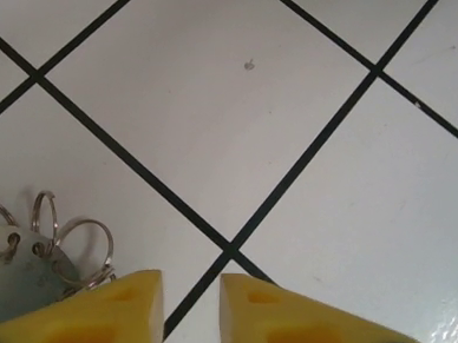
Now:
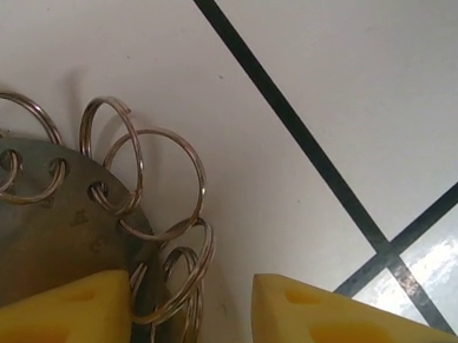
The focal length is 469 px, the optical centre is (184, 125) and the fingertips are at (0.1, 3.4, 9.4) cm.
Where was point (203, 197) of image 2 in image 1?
[112, 250]
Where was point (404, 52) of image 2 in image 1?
[216, 126]
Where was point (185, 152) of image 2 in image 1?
[101, 228]
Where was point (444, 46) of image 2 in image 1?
[241, 117]
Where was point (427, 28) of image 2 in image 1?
[228, 109]
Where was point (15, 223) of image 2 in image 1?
out of view
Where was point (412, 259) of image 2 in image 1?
[248, 250]
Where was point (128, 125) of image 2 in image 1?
[51, 204]
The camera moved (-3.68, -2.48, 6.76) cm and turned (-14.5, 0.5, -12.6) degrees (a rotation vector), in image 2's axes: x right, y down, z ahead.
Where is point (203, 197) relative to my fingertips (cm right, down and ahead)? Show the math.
Match in image 1: (112, 250)
Lens distortion: small
With the camera's turn undone = (112, 250) rotated by (14.5, -0.5, 12.6) degrees = (98, 111)
Disparity in x = 98 - 203 = -105 px
Pixels from centre = 98 - 184 = -86 px
Depth = (focal length × move right - pixels from centre × move ahead) / disparity = (469 × (-3.68) - (-86) × 6.76) / (-105) = (-1725.92 - (-581.36)) / (-105) = -1144.56 / (-105) = 10.9 cm
Right of the camera = (x - centre x) × depth / focal length = (203 - 184) × 10.9 / 469 = 0.4 cm
Down from the camera = (y - centre y) × depth / focal length = (197 - 125) × 10.9 / 469 = 1.7 cm
From the fingertips = (right, down, depth) - fingertips = (0.4, 1.7, 10.9) - (0.1, 3.4, 9.4) = (0.3, -1.7, 1.5) cm
Between the fingers? no
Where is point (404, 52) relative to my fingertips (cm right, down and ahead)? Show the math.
Match in image 1: (216, 126)
Lens distortion: small
With the camera's turn undone = (216, 126) rotated by (14.5, -0.5, 12.6) degrees = (225, 13)
Disparity in x = 225 - 404 = -179 px
Pixels from centre = 225 - 184 = 41 px
Depth = (focal length × move right - pixels from centre × move ahead) / disparity = (469 × (-3.68) - 41 × 6.76) / (-179) = (-1725.92 - 277.16) / (-179) = -2003.08 / (-179) = 11.2 cm
Right of the camera = (x - centre x) × depth / focal length = (404 - 184) × 11.2 / 469 = 5.3 cm
Down from the camera = (y - centre y) × depth / focal length = (52 - 125) × 11.2 / 469 = -1.7 cm
From the fingertips = (right, down, depth) - fingertips = (5.3, -1.7, 11.2) - (0.1, 3.4, 9.4) = (5.2, -5.1, 1.8) cm
Between the fingers? no
